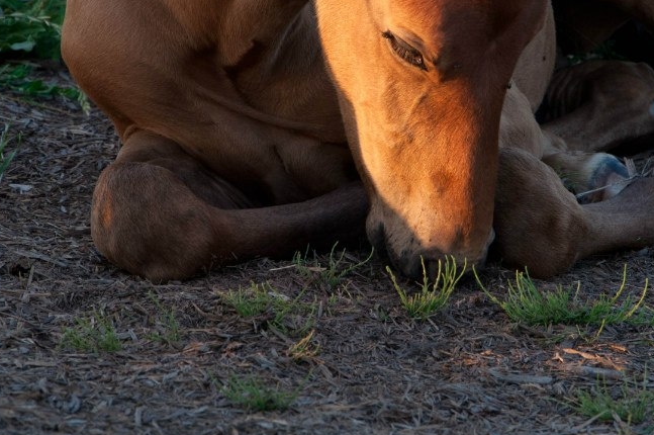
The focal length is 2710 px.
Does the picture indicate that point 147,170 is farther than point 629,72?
No

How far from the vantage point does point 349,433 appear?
18.6 feet

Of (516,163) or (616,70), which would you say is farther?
(616,70)

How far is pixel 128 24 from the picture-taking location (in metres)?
7.44

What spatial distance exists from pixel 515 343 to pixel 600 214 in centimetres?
117

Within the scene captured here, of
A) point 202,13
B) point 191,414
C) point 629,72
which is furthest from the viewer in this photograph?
point 629,72

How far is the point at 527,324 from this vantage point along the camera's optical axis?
6.80 m

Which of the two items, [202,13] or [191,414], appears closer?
[191,414]

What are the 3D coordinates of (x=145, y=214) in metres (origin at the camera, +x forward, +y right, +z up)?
(7.09, -0.47, 0.01)

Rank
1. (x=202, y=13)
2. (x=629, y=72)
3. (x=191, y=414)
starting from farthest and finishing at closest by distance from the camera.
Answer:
(x=629, y=72) > (x=202, y=13) > (x=191, y=414)

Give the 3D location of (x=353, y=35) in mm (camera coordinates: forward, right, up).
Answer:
(6526, 63, 438)

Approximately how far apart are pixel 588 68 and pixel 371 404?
4.80 meters

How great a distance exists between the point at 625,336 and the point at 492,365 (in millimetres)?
501

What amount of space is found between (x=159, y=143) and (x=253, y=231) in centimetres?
62

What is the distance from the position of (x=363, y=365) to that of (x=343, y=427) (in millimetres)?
604

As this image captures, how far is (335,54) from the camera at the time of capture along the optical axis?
265 inches

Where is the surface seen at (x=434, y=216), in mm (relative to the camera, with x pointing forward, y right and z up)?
(6544, 259, 1)

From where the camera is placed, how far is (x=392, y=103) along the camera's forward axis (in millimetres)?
6425

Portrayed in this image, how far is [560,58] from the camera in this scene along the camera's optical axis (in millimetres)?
10939

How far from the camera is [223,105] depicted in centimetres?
761

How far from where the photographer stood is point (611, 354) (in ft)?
21.5

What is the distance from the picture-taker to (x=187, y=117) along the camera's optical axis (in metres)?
7.64

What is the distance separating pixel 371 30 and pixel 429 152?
0.32 m
